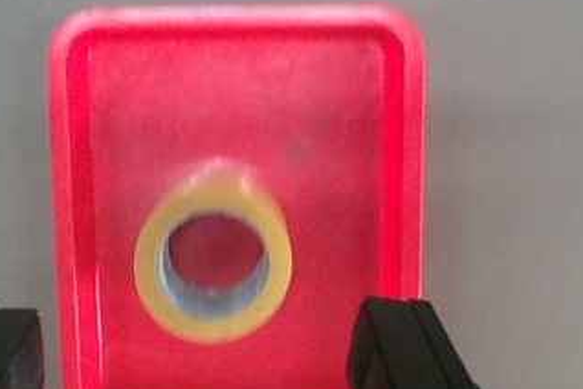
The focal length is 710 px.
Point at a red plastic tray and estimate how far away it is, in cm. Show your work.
Pixel: (305, 98)
Edges: (55, 230), (420, 230)
Size in the image = 420 - 55 = 365 px
Actual size ≈ 26.4 cm
Depth = focal length × actual size / size in the image = 710 × 26.4 / 365 = 51.4 cm
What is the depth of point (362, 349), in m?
0.176
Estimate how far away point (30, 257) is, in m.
0.548
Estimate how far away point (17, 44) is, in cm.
53.1
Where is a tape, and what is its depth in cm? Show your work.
Pixel: (198, 314)
Edges: (146, 305), (281, 214)
Size in the image = √((281 - 146)² + (305 - 214)²) = 163 px
Actual size ≈ 11.6 cm
Depth = focal length × actual size / size in the image = 710 × 11.6 / 163 = 50.5 cm
